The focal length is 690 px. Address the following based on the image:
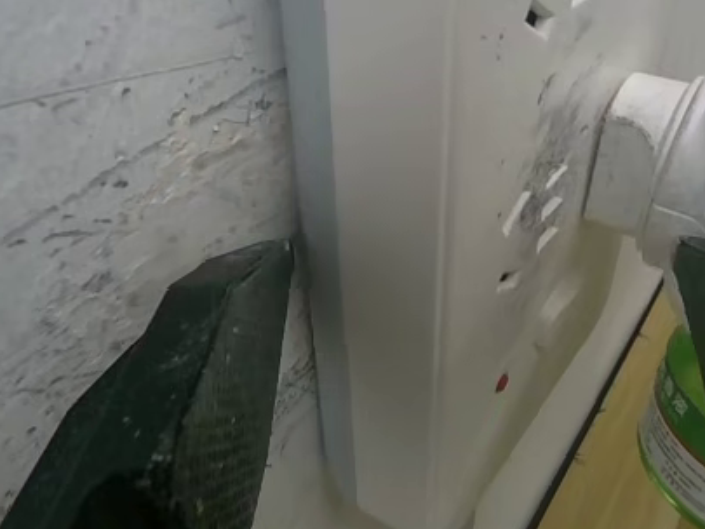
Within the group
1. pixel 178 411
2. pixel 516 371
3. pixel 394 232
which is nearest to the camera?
pixel 178 411

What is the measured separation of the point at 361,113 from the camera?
82 millimetres

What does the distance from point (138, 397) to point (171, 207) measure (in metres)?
0.027

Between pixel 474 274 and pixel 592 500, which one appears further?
pixel 592 500

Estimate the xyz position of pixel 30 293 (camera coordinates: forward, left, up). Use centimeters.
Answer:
(7.8, 3.4, -0.3)

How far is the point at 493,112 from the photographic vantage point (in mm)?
82

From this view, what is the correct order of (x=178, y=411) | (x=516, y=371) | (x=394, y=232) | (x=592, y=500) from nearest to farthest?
1. (x=178, y=411)
2. (x=394, y=232)
3. (x=516, y=371)
4. (x=592, y=500)

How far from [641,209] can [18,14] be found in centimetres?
9.6

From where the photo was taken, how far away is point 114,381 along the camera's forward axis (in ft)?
0.238

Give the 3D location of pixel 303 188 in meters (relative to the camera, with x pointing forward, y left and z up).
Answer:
(0.098, 0.007, 0.011)

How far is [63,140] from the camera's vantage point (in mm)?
74

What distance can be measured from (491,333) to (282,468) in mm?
47

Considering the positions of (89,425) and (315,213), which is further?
(315,213)

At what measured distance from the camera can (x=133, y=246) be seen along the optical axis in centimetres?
8.5

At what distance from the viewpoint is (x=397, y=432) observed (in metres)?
0.114

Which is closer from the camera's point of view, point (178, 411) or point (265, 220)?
point (178, 411)

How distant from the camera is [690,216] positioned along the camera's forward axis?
10.7cm

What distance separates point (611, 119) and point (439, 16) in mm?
55

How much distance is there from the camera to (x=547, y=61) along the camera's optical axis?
88 mm

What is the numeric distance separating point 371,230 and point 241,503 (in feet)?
0.119

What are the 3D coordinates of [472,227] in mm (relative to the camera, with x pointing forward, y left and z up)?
(89, -16, 5)

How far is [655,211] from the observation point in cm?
11.2

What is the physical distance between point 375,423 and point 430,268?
0.124 feet
